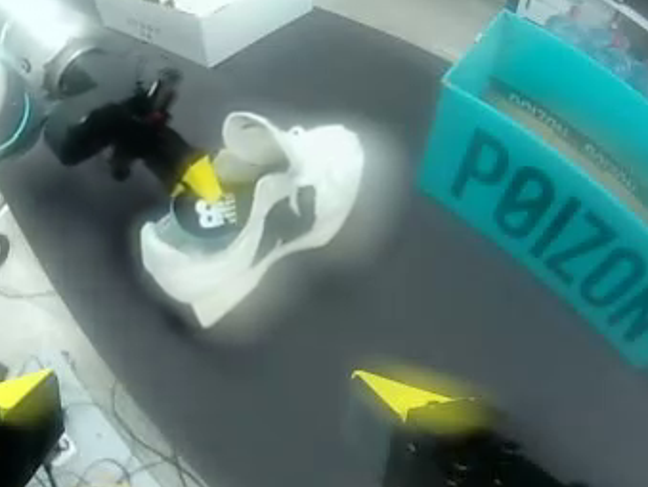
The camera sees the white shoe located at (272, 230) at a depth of 0.370 m.
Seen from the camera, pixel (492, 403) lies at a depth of 0.366 m.
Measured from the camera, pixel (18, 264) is 1.191 m away.
